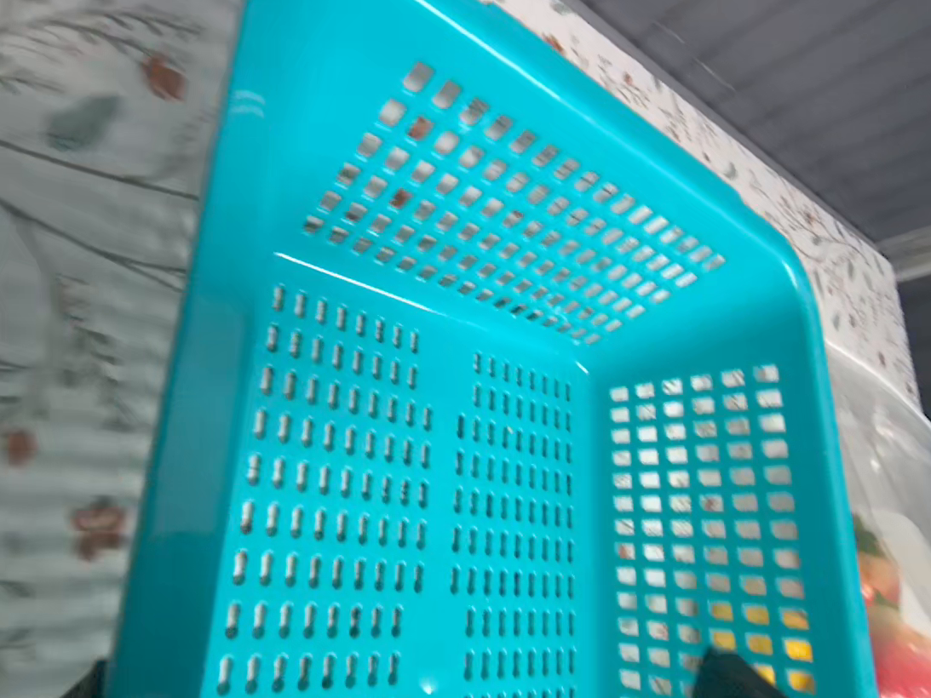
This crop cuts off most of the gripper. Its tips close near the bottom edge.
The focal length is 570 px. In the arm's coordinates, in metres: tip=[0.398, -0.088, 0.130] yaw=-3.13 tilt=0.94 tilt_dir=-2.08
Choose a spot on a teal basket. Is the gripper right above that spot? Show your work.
Teal basket: at (499, 465)
Spot straight below the gripper: (228, 635)
Offset right in the picture ~ 0.111 m
Offset up in the picture ~ 0.055 m
Picture right, in the arm's axes = (cos(yaw), sin(yaw)) = (cos(-3.13), sin(-3.13)) = (-1.000, -0.012)
Picture up, in the arm's axes = (-sin(yaw), cos(yaw)) = (0.012, -1.000)
Move = offset right * picture right + offset up * picture up = 0.111 * (-1.000, -0.012) + 0.055 * (0.012, -1.000) = (-0.110, -0.056) m
Target = tip + move = (0.398, -0.088) + (-0.110, -0.056) = (0.288, -0.144) m
Length of the move = sqrt((-0.110)**2 + (-0.056)**2) = 0.123 m
Lined up (within 0.02 m)? 0.123 >= 0.02, so no
